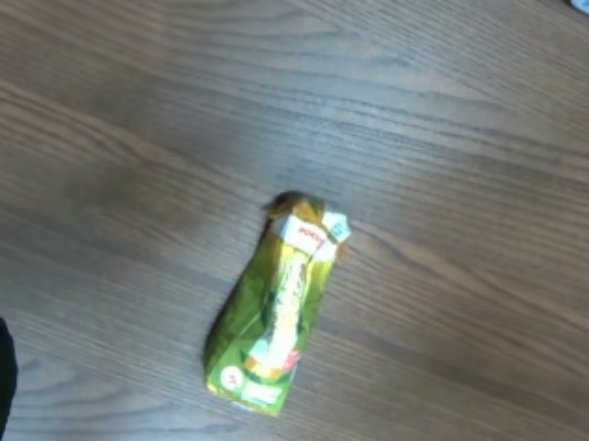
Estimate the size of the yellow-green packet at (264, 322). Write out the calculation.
Actual span ≈ 13.6 cm
Edge pixels: (235, 400), (313, 198)
Span in the image = √((313 - 235)² + (400 - 198)²) = 217 px
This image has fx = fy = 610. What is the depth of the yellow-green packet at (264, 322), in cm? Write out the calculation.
Depth = focal length · actual span / span in the image = 610 · 13.6 / 217 = 38.2 cm
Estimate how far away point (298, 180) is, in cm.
42.5
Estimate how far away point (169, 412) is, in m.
0.414
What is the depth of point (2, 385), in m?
0.094
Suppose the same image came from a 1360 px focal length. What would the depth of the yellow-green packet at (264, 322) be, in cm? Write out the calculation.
Depth = focal length · actual span / span in the image = 1360 · 13.6 / 217 = 85.2 cm
